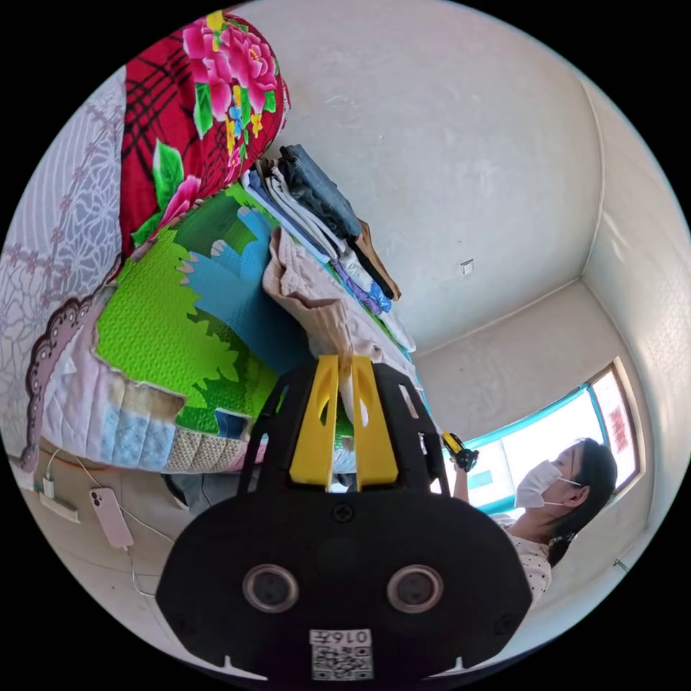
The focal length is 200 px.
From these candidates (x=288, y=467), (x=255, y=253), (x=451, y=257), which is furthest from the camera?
(x=451, y=257)

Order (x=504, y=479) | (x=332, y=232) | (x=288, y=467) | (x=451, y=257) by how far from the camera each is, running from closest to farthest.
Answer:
(x=288, y=467), (x=332, y=232), (x=451, y=257), (x=504, y=479)

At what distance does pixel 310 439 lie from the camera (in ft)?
0.239

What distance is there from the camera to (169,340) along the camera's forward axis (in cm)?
15.6

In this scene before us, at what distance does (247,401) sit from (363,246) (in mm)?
766

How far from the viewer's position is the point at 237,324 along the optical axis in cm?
24.8

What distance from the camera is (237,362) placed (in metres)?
0.229

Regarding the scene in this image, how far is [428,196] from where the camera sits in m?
0.856

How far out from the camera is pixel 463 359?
2.085 m

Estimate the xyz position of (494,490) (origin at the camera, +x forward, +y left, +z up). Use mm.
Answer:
(1548, -1622, -1516)

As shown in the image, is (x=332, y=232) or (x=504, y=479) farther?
(x=504, y=479)

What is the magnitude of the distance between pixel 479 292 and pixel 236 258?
1910 mm

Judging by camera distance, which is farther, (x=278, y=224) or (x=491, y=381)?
(x=491, y=381)

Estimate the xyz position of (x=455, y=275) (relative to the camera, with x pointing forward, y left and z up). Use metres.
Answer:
(1.366, -0.838, 0.585)

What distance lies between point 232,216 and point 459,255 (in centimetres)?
141.6

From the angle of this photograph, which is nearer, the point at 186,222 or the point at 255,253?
the point at 186,222

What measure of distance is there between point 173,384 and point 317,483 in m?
0.179

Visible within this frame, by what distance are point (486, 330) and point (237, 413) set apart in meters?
2.541

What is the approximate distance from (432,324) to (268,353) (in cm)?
187.1

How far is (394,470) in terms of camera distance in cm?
6.2

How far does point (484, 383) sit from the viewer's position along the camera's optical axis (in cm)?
186.6

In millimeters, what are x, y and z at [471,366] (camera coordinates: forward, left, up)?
(2008, -1389, -158)

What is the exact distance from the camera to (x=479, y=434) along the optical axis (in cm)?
172.7
